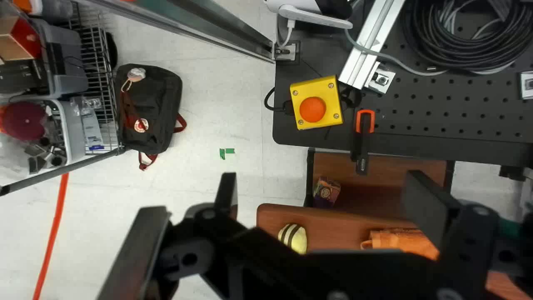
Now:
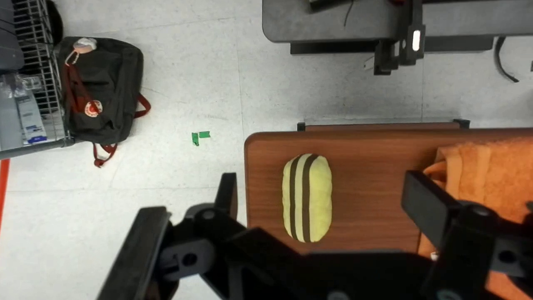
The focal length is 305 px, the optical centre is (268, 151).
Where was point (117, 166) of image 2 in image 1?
[157, 171]
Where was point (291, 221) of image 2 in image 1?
hidden
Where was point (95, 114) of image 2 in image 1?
[143, 130]
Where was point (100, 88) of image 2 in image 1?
[147, 110]
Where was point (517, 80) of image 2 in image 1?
hidden
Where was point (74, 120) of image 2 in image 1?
[125, 134]
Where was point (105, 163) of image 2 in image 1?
[148, 167]
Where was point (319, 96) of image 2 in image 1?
hidden
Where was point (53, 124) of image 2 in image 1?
[109, 132]
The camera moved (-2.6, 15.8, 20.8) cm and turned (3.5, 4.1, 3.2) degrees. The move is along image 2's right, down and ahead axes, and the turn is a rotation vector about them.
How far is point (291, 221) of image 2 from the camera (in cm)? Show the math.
In image 1: hidden, so can't triangulate
Estimated depth ≈ 31.7 cm
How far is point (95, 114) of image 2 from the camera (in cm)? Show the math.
In image 1: (143, 130)
Lens distortion: small
Corrected for the turn = (143, 130) rotated by (-3.5, -4.1, -3.2) degrees = (116, 156)
Parallax in y = 156 − 114 = 42 px
Pixels from centre = 156 − 151 = 5 px
Depth = (focal length × move down − pixels from centre × move ahead) / parallax = (305 × 15.8 − 5 × 20.8) / 42 = (4819 − 104) / 42 = 4715 / 42 = 112.3 cm
